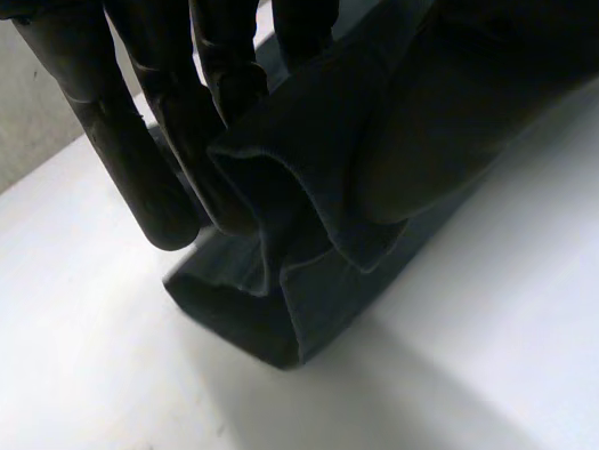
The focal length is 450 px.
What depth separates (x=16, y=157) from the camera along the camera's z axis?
2.088 feet

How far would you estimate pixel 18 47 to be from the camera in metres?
0.594

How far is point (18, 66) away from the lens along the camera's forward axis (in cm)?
60.1

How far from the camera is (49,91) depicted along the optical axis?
24.81 inches
